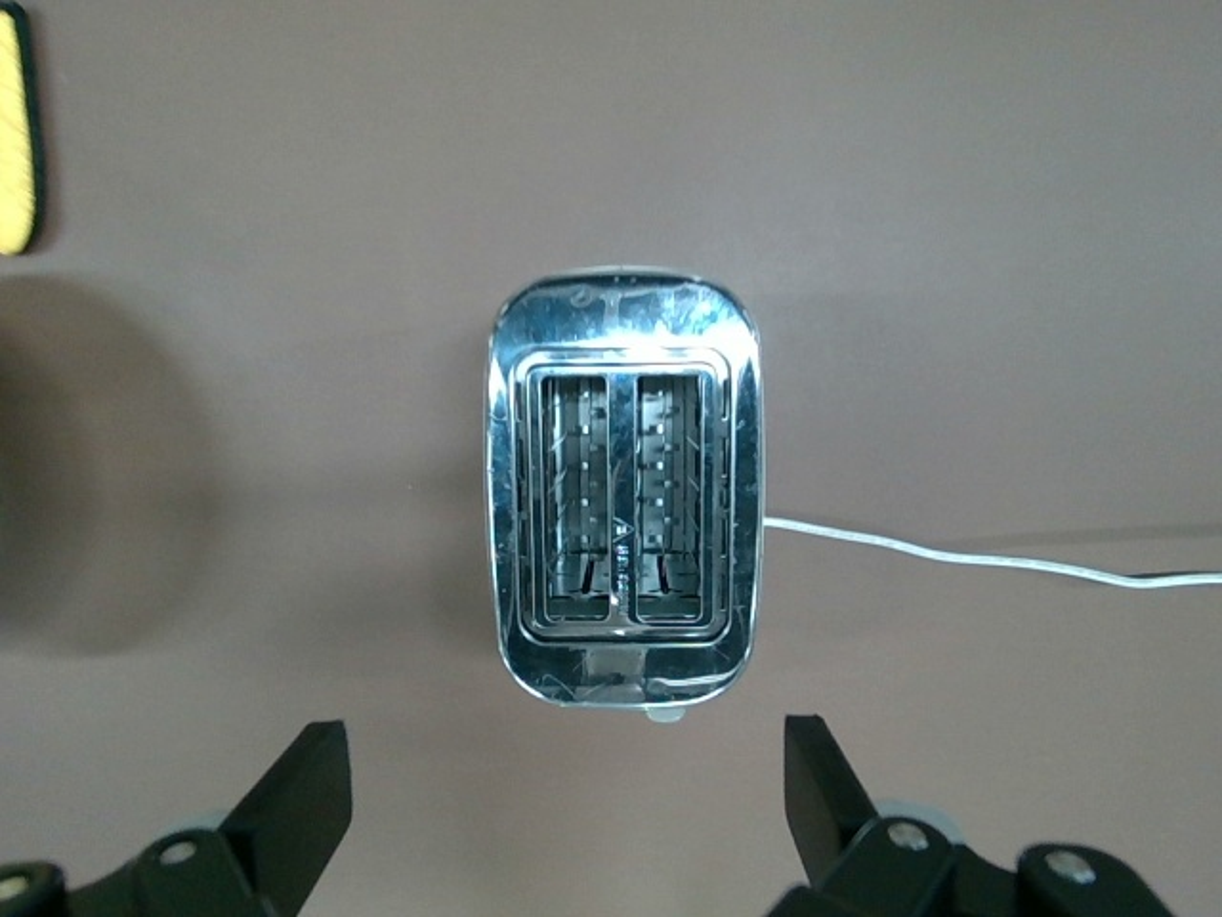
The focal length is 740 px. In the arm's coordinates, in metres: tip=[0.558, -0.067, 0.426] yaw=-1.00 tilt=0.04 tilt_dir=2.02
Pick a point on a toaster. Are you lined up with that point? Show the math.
Toaster: pixel (625, 514)
Where the gripper would land: (611, 518)
Gap right in the image ≈ 0.007 m
Gap up in the image ≈ 0.002 m
Image right, in the arm's axes = (cos(yaw), sin(yaw)) = (cos(-1.00), sin(-1.00)) = (0.540, -0.841)
Image up, in the arm's axes = (-sin(yaw), cos(yaw)) = (0.841, 0.540)
Move = gap right × image right + gap up × image up = 0.007 × (0.540, -0.841) + 0.002 × (0.841, 0.540) = (0.005, -0.005) m
Goal = tip + move = (0.558, -0.067) + (0.005, -0.005) = (0.563, -0.072) m
Length of the move = √(0.005² + (-0.005)²) = 0.007 m
Lined up (within 0.02 m)? 0.007 < 0.02, so yes
